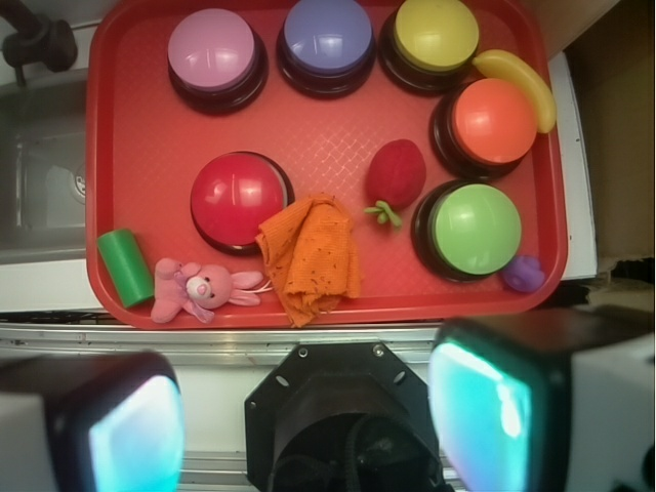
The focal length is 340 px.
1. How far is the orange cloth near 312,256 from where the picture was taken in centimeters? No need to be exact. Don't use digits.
Twenty-four centimetres
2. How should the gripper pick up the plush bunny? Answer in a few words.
Gently, around its soft body.
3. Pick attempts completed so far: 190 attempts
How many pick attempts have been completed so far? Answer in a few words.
190 attempts
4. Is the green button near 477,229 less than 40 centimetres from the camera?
Yes
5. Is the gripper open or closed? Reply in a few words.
It is open.
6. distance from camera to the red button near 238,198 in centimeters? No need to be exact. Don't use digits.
Twenty-five centimetres
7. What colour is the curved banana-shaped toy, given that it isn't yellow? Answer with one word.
Yellow
